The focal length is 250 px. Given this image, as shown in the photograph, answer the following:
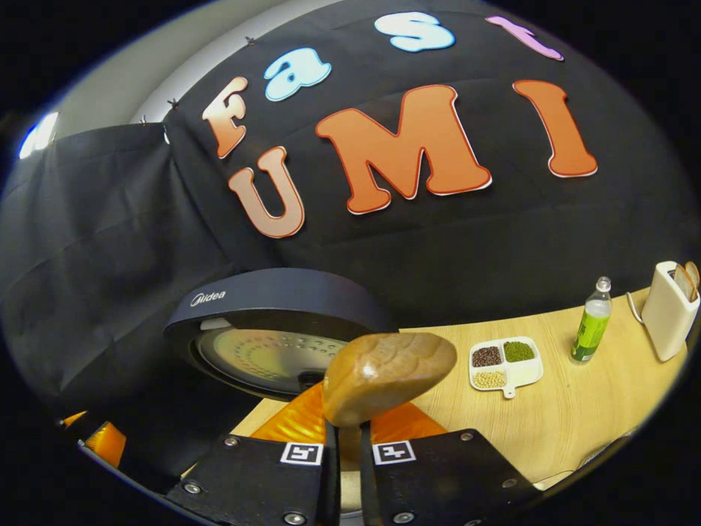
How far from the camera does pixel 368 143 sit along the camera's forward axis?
1.635 ft

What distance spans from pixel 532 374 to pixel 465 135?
559 millimetres

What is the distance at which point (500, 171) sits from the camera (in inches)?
16.17

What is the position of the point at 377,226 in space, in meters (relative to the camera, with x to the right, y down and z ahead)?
(0.069, -0.103, 0.595)

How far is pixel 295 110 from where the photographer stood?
0.504 m

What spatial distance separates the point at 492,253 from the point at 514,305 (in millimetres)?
181

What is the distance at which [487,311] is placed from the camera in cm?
55.9

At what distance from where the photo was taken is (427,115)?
41.5 centimetres

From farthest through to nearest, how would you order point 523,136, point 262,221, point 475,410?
point 262,221, point 523,136, point 475,410

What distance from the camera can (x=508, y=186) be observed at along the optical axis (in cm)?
41.8

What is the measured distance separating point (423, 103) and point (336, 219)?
40.4 cm

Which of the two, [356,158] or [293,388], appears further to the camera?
[356,158]

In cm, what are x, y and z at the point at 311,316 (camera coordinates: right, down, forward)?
(-1.9, 2.9, 11.2)

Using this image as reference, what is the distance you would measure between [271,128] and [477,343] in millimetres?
830

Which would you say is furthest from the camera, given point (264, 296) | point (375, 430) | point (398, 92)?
point (398, 92)

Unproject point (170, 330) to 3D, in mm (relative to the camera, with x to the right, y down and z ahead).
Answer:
(-125, 52, 127)

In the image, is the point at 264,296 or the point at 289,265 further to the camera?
the point at 289,265

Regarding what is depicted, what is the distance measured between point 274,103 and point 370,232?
508 millimetres

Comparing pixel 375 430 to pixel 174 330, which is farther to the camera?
pixel 174 330

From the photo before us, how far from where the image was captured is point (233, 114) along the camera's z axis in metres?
0.571

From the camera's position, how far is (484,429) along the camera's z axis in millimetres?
256

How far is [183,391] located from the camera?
0.662 metres

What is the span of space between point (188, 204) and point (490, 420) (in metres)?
1.129
